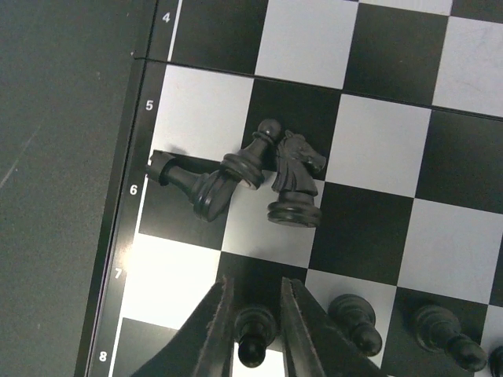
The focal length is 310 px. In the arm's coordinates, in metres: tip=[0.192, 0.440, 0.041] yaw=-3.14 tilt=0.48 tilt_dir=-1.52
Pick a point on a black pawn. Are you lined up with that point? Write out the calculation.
Black pawn: pixel (253, 336)
Going straight down, the gripper lands at: (258, 283)
Offset right in the image ≈ -0.001 m
Offset up in the image ≈ -0.014 m
Image right, in the arm's axes = (cos(yaw), sin(yaw)) = (cos(-3.14), sin(-3.14)) = (-1.000, -0.002)
Image up, in the arm's axes = (-sin(yaw), cos(yaw)) = (0.002, -1.000)
Move = offset right × image right + offset up × image up = -0.001 × (-1.000, -0.002) + (-0.014) × (0.002, -1.000) = (0.001, 0.014) m
Target = tip + move = (0.192, 0.440) + (0.001, 0.014) = (0.193, 0.454) m
Distance to move = √(0.001² + 0.014²) = 0.014 m
Lined up (within 0.02 m)? 0.014 < 0.02, so yes
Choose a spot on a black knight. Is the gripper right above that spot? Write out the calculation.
Black knight: pixel (295, 181)
Going straight down, the gripper lands at: (258, 283)
Offset right in the image ≈ 0.012 m
Offset up in the image ≈ 0.036 m
Image right, in the arm's axes = (cos(yaw), sin(yaw)) = (cos(-3.14), sin(-3.14)) = (-1.000, -0.002)
Image up, in the arm's axes = (-sin(yaw), cos(yaw)) = (0.002, -1.000)
Move = offset right × image right + offset up × image up = 0.012 × (-1.000, -0.002) + 0.036 × (0.002, -1.000) = (-0.012, -0.036) m
Target = tip + move = (0.192, 0.440) + (-0.012, -0.036) = (0.180, 0.404) m
Distance to move = √((-0.012)² + (-0.036)²) = 0.038 m
Lined up (within 0.02 m)? 0.038 ≥ 0.02, so no
